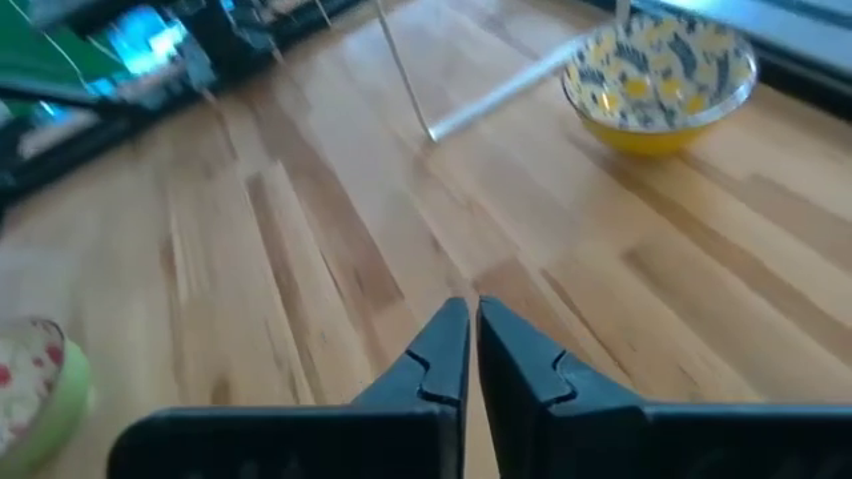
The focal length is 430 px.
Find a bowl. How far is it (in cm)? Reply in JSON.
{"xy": [660, 72], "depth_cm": 33.6}
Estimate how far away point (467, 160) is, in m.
0.376
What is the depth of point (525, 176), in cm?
34.8
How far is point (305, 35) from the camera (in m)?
0.597
